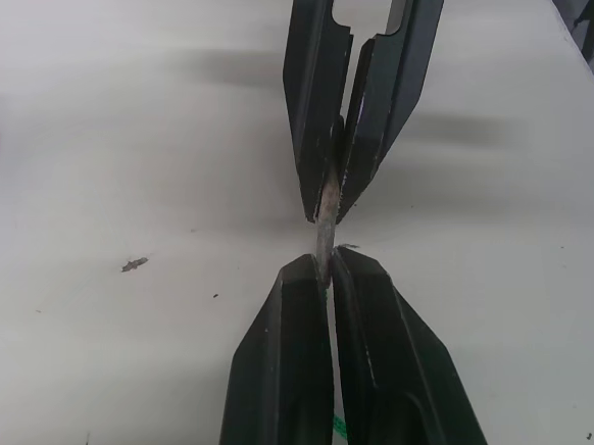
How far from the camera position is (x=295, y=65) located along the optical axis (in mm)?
98

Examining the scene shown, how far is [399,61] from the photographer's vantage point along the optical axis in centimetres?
9.3

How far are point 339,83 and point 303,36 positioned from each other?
1.4cm

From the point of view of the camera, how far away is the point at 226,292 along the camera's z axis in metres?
0.11

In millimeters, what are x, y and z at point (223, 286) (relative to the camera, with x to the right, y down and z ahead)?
(-20, 17, 108)

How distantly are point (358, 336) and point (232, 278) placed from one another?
0.165 feet

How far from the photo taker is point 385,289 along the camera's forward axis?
0.247 feet

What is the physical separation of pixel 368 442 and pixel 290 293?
0.03 meters

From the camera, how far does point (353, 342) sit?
0.07 m

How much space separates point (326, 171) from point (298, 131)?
1.2cm

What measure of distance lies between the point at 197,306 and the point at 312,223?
37mm

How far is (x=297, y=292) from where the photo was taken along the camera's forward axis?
0.07m

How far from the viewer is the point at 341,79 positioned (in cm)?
9.5

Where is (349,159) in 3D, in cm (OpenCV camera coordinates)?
(1.3, -1.5, 9.9)

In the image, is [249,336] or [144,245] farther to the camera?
[144,245]

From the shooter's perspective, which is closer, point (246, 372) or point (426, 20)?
point (246, 372)

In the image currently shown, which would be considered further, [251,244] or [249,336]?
[251,244]

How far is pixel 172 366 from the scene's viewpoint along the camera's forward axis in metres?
0.10

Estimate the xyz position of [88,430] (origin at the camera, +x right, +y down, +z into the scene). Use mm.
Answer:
(-48, 47, 89)

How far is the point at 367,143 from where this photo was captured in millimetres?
99
